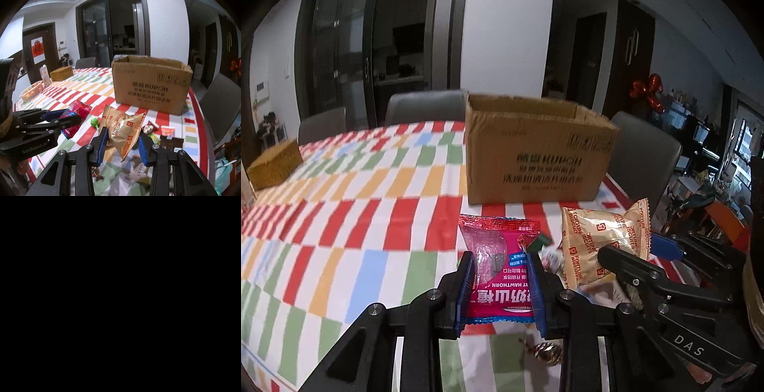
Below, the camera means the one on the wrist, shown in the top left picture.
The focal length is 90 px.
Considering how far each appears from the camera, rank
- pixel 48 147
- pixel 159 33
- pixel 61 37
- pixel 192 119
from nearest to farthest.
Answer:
pixel 48 147
pixel 192 119
pixel 159 33
pixel 61 37

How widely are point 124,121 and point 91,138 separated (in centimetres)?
15.1

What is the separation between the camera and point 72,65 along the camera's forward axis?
193.4cm

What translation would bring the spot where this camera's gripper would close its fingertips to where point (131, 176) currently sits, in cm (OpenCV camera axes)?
(1.7, 10.2, 0.7)

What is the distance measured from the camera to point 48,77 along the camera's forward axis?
0.604 metres

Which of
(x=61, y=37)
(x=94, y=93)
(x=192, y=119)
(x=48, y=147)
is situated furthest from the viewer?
(x=61, y=37)

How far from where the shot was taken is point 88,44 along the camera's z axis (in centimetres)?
162.5

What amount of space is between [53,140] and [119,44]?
4093mm

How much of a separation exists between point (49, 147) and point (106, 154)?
14.3cm

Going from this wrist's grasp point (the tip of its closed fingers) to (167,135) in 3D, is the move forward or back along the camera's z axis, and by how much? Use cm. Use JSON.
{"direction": "forward", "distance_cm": 6.5}

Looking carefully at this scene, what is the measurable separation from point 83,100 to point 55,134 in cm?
31.5

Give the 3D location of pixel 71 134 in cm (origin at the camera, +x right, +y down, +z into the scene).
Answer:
(-8.1, 4.8, 12.8)

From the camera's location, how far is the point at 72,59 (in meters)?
1.883

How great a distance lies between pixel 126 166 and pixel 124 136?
0.339 feet

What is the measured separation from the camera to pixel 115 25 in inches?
105.99

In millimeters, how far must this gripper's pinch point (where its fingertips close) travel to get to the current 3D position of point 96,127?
132

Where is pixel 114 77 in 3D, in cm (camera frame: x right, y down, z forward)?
(-2.3, -8.0, 27.3)

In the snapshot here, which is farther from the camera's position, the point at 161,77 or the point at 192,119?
the point at 192,119

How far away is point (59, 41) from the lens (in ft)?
4.988

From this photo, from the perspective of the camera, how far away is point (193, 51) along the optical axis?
228.6 cm

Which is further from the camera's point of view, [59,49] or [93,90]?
[59,49]

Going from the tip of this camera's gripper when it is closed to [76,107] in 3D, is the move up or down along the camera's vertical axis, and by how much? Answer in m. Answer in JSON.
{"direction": "up", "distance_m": 0.031}

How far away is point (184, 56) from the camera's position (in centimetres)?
97.4

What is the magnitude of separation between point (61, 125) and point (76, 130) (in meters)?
0.041

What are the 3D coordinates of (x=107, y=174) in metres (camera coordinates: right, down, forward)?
(-0.029, 0.140, 0.142)

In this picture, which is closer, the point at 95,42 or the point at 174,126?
the point at 174,126

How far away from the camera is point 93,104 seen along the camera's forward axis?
1.111 ft
